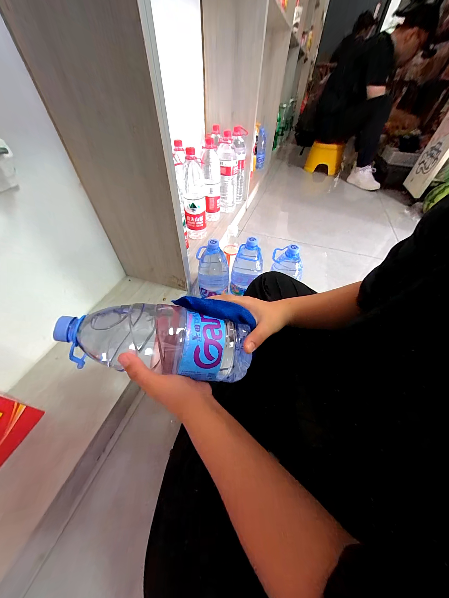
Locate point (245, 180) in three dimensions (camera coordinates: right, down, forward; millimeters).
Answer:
(111, -632, 1040)

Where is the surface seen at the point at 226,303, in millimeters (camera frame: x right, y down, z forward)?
(3, 7, 285)

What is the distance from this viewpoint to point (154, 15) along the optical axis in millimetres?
753

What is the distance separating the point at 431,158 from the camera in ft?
3.73

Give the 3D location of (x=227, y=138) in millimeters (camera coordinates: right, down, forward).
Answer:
(12, -679, 820)

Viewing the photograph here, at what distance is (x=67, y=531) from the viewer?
356 mm

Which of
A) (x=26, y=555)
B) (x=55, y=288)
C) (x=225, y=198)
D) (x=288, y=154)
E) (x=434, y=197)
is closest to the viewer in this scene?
(x=26, y=555)

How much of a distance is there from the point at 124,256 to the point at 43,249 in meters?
0.19

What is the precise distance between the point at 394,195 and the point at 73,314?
6.291 ft

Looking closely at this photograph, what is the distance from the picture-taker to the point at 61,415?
0.41 m

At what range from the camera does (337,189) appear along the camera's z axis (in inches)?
60.30

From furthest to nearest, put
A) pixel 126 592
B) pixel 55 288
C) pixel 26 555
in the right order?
1. pixel 55 288
2. pixel 126 592
3. pixel 26 555

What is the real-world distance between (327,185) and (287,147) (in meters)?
0.75

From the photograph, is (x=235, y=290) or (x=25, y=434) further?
(x=235, y=290)

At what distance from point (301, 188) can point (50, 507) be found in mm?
1959

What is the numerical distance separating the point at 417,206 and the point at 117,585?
1.96 m

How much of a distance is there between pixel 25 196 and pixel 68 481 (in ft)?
1.83

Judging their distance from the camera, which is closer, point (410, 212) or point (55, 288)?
point (55, 288)

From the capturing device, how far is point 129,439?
45.8 centimetres

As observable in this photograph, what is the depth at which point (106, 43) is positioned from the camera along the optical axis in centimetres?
29.7

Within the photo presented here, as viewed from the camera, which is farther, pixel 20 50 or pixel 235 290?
pixel 235 290

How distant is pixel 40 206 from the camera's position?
16.34 inches

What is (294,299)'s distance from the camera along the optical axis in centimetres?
34.2
